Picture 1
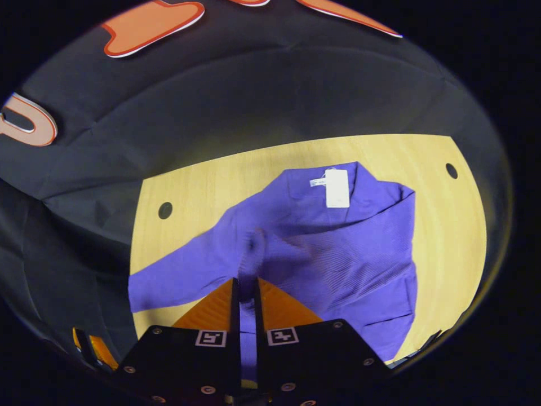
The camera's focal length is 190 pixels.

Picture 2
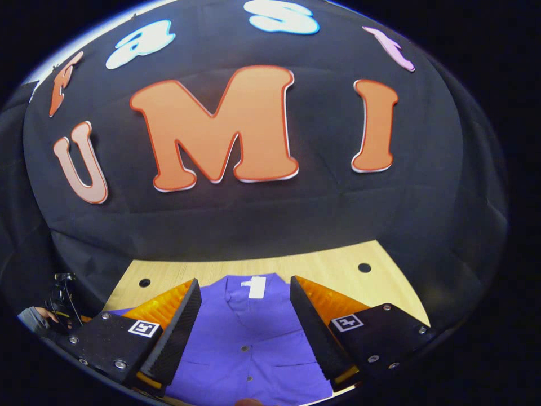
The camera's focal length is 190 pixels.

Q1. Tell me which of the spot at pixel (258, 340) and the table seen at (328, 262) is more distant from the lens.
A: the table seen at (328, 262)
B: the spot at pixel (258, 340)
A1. A

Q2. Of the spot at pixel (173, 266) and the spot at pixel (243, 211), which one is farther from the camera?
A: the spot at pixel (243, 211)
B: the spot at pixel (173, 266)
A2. B

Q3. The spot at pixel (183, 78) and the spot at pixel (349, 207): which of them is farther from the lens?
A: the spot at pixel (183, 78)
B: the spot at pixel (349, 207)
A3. B

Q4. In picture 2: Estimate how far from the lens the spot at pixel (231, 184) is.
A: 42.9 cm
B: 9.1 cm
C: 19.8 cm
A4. A

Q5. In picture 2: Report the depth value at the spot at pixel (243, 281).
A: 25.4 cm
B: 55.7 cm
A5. B

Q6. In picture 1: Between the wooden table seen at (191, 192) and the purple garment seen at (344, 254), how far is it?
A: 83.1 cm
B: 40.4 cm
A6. B

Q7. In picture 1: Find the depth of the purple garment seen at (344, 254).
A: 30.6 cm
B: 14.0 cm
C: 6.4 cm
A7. A

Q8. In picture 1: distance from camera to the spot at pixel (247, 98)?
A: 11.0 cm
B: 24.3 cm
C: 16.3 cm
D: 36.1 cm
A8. B

